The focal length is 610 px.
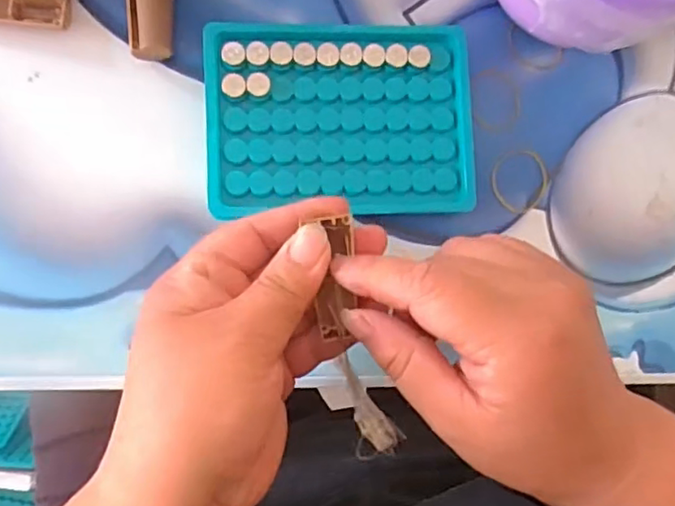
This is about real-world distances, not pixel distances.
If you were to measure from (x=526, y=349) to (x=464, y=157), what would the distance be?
0.13 meters

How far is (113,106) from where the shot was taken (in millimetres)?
301

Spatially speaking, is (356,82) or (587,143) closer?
(356,82)

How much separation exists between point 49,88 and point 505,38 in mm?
239

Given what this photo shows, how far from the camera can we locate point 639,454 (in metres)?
0.23

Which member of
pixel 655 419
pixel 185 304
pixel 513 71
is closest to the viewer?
pixel 185 304

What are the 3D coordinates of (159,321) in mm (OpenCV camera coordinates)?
(-63, 24, 216)

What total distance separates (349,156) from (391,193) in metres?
0.03

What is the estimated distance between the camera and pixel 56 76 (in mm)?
296

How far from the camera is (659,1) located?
259mm

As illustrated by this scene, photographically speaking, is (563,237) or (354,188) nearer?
(354,188)

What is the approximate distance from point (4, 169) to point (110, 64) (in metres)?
0.07

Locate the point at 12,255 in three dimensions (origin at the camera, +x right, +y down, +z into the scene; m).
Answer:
(-0.157, 0.001, 0.289)

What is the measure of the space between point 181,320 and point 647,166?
0.906ft

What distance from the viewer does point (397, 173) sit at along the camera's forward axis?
30.4cm

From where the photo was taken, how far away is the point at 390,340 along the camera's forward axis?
8.98 inches

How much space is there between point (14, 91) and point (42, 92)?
0.01 m

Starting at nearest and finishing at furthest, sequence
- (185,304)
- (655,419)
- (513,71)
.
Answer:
1. (185,304)
2. (655,419)
3. (513,71)

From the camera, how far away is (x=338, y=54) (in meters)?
0.30

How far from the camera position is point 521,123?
1.091ft

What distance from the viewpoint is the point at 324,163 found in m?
0.30

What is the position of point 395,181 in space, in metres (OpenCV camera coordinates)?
(0.029, -0.036, 0.304)
